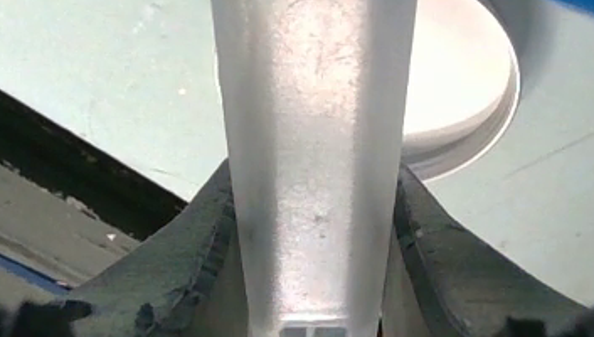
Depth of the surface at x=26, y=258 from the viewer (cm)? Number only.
31

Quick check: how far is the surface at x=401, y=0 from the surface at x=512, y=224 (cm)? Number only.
19

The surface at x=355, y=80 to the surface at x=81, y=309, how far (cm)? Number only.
4

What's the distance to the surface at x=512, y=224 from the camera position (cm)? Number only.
26

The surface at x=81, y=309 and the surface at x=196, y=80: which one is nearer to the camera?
surface at x=81, y=309

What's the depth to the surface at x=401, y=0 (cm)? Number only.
8

